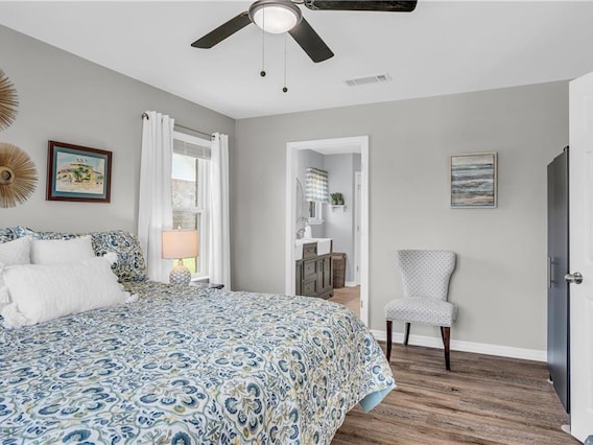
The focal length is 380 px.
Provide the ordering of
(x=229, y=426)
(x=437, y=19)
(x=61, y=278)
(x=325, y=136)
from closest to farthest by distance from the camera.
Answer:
(x=229, y=426) → (x=61, y=278) → (x=437, y=19) → (x=325, y=136)

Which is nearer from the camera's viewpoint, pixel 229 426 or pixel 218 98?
pixel 229 426

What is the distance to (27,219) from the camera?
8.82ft

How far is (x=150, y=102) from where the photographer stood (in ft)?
12.0

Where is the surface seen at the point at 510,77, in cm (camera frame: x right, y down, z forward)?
(190, -129, 341)

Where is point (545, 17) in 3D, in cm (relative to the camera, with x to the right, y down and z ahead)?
(155, -128, 238)

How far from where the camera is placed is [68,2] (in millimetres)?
2285

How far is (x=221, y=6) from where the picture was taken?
7.54 ft

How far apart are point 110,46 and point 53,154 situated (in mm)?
893

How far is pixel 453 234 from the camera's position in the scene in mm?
3850

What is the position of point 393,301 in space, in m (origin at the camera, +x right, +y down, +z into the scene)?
(0.94, 0.77, 3.74)

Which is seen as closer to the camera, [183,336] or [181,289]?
[183,336]

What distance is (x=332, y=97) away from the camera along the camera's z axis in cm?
404

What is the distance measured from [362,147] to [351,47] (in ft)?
4.99

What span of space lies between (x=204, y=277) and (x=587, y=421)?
11.5ft

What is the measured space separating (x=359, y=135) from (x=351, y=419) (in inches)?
114

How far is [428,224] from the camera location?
3957mm

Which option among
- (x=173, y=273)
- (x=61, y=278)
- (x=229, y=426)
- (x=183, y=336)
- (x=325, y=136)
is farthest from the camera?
(x=325, y=136)

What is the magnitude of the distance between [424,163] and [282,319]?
8.90 ft

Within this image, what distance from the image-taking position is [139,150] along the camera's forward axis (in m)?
3.53

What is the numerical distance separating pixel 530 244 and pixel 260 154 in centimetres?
310

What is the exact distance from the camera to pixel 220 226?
443 centimetres

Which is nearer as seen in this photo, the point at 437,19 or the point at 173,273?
the point at 437,19
